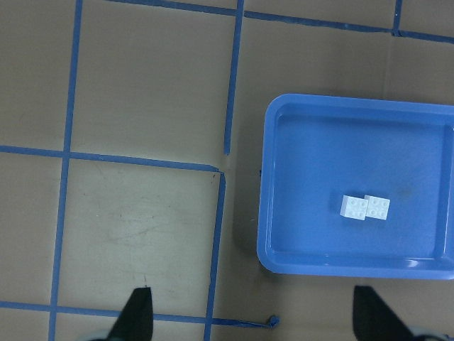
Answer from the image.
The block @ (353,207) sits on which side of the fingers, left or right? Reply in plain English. Hmm, right.
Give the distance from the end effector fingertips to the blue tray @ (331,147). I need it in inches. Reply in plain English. Something like 15.6 inches.
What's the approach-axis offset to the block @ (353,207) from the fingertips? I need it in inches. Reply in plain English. 13.3 inches from the fingertips.
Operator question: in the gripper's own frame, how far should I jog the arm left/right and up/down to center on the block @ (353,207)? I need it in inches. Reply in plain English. Move the gripper 7.0 inches to the right and 1.3 inches down.
